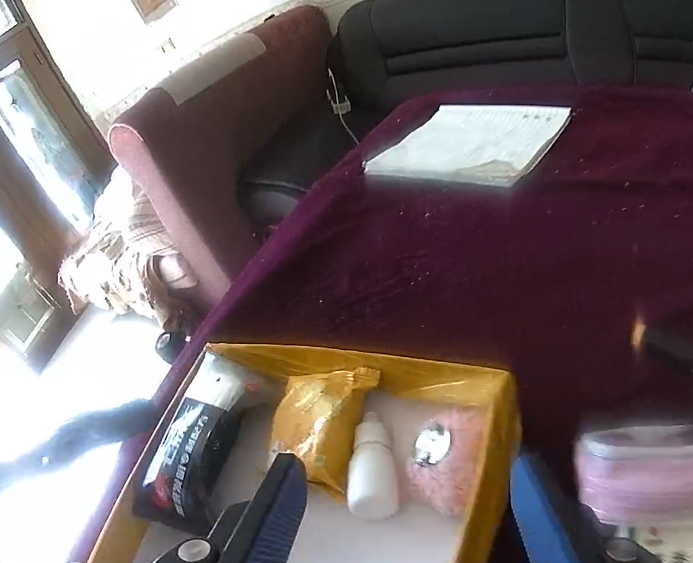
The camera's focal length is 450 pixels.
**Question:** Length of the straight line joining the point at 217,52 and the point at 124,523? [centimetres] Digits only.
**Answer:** 142.3

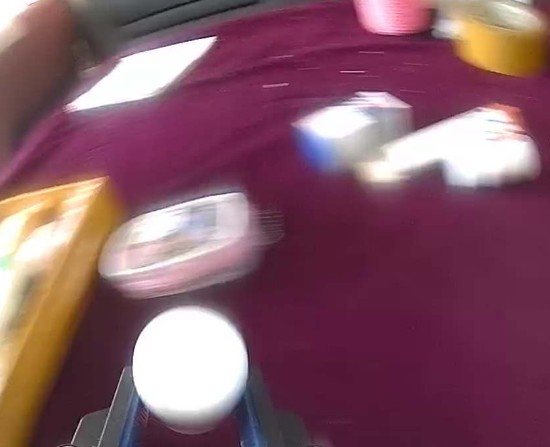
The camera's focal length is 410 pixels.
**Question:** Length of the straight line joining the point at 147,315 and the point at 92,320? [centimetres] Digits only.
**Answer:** 5.0

